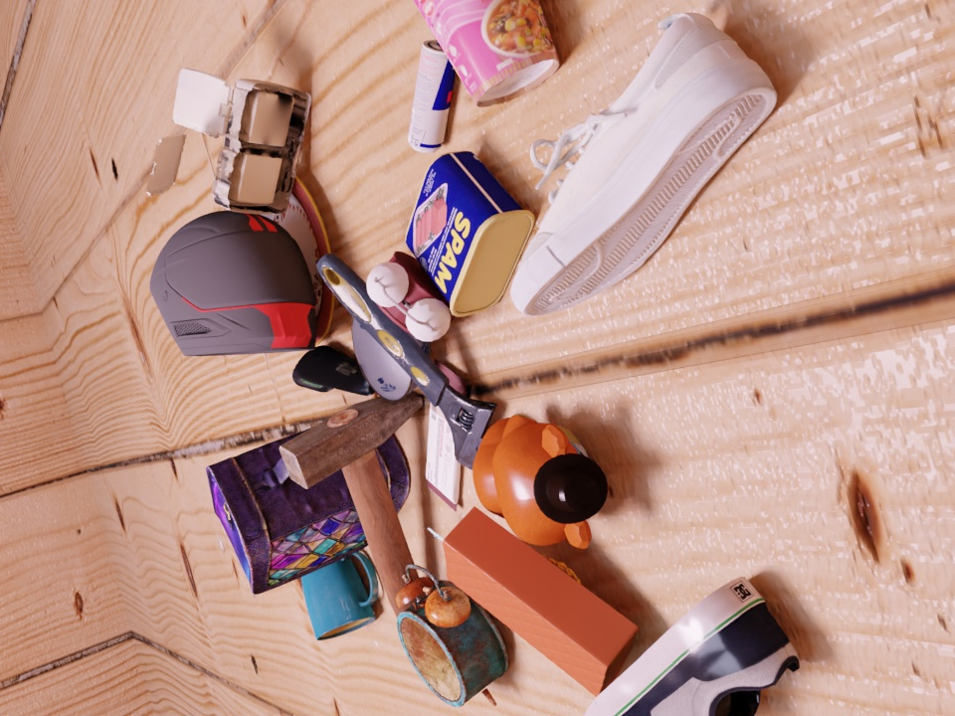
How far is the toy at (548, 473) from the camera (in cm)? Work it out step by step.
Endpoints: (474, 456), (604, 505)
Physical span ≈ 11.6 cm
Span in the image = √((604 - 474)² + (505 - 456)²) = 139 px
Focal length ≈ 910 px
Distance from the camera = focal length × physical span / span in the image = 910 × 11.6 / 139 = 75.9 cm
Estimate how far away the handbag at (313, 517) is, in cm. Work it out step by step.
Endpoints: (226, 533), (407, 461)
Physical span ≈ 22.6 cm
Span in the image = √((407 - 226)² + (533 - 461)²) = 195 px
Distance from the camera = focal length × physical span / span in the image = 910 × 22.6 / 195 = 105.5 cm
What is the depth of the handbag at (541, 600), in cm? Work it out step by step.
Endpoints: (451, 530), (621, 664)
Physical span ≈ 19.2 cm
Span in the image = √((621 - 451)² + (664 - 530)²) = 216 px
Distance from the camera = focal length × physical span / span in the image = 910 × 19.2 / 216 = 80.9 cm
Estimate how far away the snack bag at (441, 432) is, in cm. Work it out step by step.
Endpoints: (450, 368), (442, 500)
Physical span ≈ 13.7 cm
Span in the image = √((450 - 442)² + (500 - 368)²) = 132 px
Distance from the camera = focal length × physical span / span in the image = 910 × 13.7 / 132 = 94.4 cm
